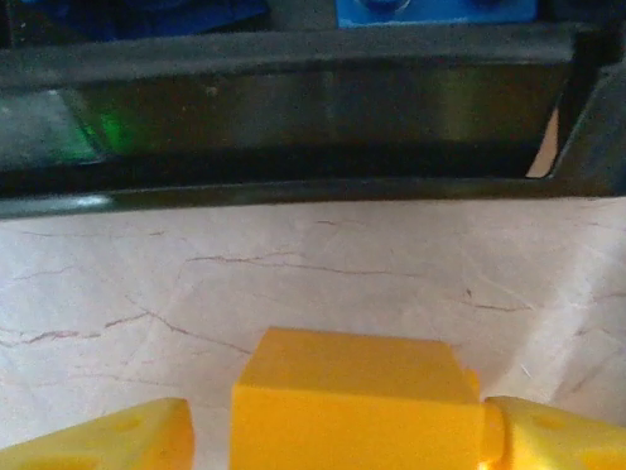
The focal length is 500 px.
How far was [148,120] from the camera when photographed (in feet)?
0.213

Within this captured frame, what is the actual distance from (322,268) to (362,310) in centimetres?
1.2

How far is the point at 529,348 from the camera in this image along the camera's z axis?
102 mm

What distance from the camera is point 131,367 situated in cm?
10.9

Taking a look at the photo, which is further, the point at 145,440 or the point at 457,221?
the point at 457,221

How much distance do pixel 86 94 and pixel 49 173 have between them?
17mm

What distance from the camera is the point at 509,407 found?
0.082 m

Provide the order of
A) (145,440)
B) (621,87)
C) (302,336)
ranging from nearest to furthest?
(621,87)
(145,440)
(302,336)

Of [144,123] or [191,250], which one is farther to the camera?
[191,250]

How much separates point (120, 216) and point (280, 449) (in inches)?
2.36

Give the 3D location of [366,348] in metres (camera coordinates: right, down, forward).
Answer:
(0.010, 0.022, 0.096)

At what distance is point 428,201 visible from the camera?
10.1 cm

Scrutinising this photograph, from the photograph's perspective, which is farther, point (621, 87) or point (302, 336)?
point (302, 336)

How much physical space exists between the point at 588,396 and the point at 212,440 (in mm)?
82

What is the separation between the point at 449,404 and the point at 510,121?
0.041 m

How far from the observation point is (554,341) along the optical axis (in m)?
0.102

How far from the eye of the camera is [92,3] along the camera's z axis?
3.08 inches

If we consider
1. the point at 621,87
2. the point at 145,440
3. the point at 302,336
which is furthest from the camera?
the point at 302,336

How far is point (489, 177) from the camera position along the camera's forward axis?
0.223 ft

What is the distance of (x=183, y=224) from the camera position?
10.5cm

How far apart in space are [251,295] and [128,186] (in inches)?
1.59

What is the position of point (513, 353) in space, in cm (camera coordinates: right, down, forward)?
(4.2, 2.5, 10.3)

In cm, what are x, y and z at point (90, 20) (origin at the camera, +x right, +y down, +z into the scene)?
(-3.6, -3.4, 8.0)
